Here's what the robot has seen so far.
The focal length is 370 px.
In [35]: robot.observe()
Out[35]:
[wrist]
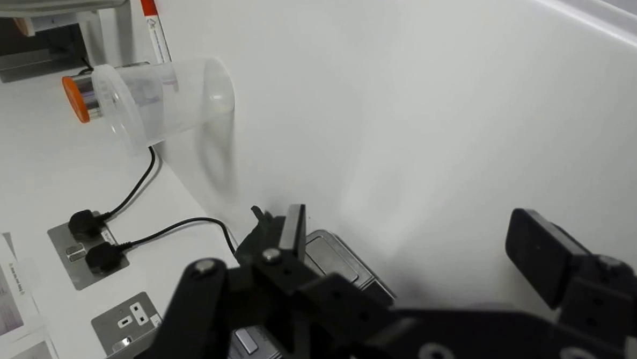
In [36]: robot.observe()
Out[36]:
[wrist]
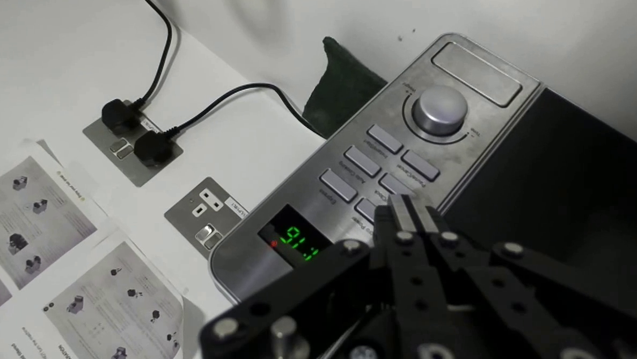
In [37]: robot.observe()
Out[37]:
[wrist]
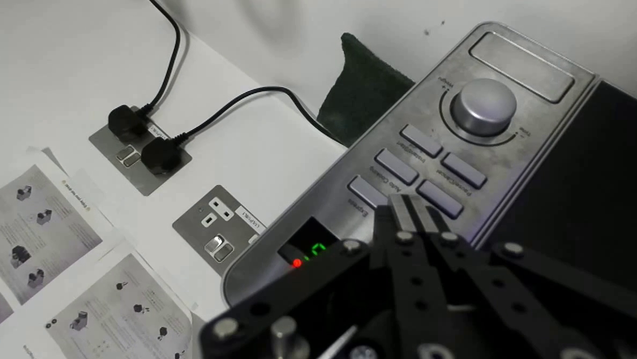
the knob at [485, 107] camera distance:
19.6 centimetres
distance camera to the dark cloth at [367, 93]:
39.2 centimetres
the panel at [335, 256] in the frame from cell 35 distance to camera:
37.1 centimetres
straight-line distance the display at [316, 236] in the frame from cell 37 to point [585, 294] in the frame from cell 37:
10.6 centimetres
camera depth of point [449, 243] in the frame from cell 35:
29.5 centimetres
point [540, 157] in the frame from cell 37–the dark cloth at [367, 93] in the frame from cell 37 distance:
22.3 centimetres
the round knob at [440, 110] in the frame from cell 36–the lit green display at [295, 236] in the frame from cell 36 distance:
11.6 centimetres
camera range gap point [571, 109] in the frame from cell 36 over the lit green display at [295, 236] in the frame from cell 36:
4.4 centimetres
